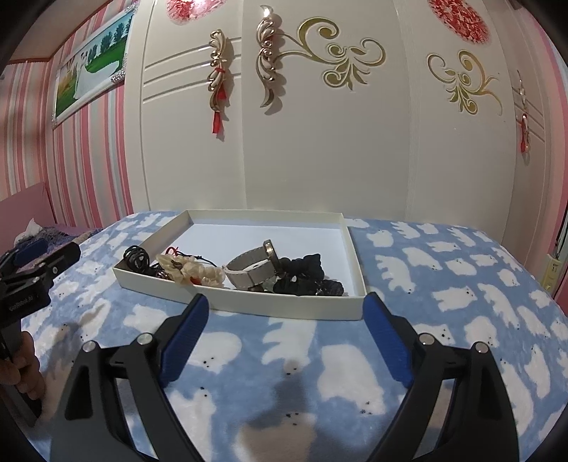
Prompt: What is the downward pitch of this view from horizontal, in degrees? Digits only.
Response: 25

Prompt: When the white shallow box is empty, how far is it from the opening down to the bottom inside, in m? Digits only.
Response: 0.028

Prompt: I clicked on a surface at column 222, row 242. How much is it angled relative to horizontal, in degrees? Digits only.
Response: 1

